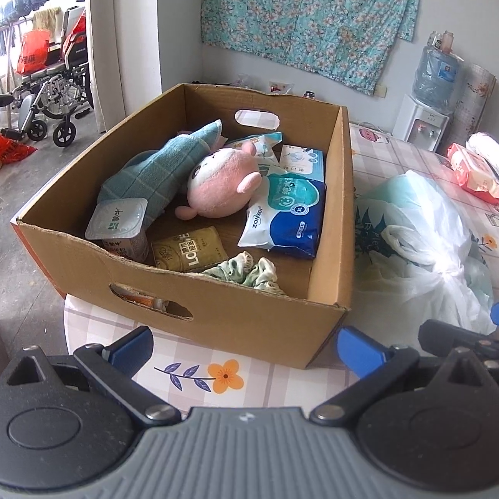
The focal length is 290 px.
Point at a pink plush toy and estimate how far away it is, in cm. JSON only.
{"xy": [222, 180], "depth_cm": 32.1}
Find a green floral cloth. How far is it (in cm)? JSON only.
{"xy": [251, 270], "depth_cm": 28.7}
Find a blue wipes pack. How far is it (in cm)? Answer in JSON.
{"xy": [289, 218], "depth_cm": 32.4}
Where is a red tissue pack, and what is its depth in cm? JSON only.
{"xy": [475, 177], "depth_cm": 47.3}
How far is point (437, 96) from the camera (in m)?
1.251
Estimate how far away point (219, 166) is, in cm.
32.2
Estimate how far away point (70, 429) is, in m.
0.047
